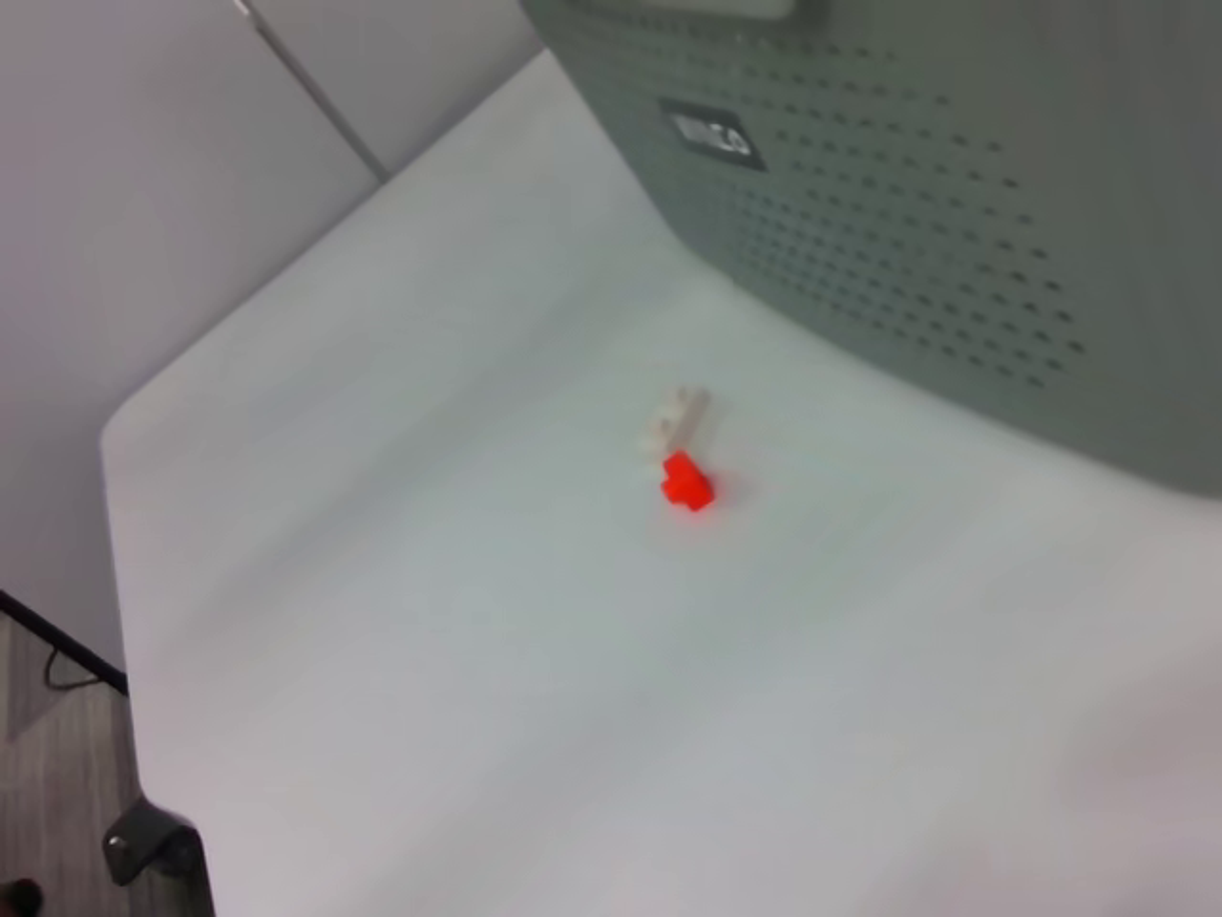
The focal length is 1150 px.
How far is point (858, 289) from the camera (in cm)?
35.5
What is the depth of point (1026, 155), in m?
0.24
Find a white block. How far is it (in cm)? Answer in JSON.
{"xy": [680, 411], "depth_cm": 44.1}
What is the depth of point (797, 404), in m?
0.42
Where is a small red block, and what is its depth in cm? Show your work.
Position in the image: (684, 480)
Endpoints: (665, 461), (703, 506)
Apparent size = sqrt((703 - 665)^2 + (506 - 461)^2) = 59 px
Real size ≈ 2.1 cm
Depth = focal length * real size / apparent size = 1150 * 2.1 / 59 = 40.9 cm
